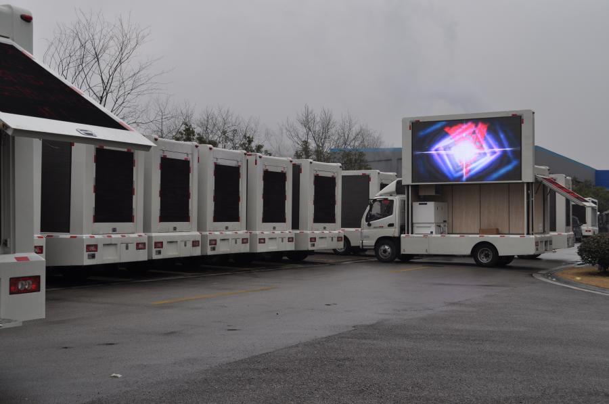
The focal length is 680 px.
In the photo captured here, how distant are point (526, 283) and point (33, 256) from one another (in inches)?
498

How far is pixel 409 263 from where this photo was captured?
922 inches

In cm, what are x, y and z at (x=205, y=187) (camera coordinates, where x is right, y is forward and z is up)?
(-262, 1803, 39)

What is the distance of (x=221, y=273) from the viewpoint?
60.4 ft

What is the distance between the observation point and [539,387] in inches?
239

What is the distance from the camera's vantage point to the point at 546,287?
15.3 metres

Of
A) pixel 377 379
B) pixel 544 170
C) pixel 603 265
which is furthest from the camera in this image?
pixel 544 170

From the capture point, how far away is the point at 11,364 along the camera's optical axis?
22.6 ft

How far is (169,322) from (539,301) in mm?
6861

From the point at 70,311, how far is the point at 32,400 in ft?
17.6

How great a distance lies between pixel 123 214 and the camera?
15211 millimetres

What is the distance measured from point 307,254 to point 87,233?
1081 cm

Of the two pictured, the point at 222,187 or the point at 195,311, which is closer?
the point at 195,311

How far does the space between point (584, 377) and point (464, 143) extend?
49.4ft

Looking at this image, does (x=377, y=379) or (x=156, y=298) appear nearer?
(x=377, y=379)

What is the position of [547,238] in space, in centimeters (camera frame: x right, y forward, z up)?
(777, 2184, -117)

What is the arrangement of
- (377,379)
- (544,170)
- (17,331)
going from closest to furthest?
(377,379), (17,331), (544,170)

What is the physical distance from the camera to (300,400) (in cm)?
556

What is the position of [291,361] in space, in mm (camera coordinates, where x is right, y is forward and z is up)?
(-129, 7008, -1633)

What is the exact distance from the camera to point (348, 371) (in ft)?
21.6

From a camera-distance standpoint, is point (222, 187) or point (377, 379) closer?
point (377, 379)

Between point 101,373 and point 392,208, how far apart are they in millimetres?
17725

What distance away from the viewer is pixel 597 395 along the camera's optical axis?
581 cm
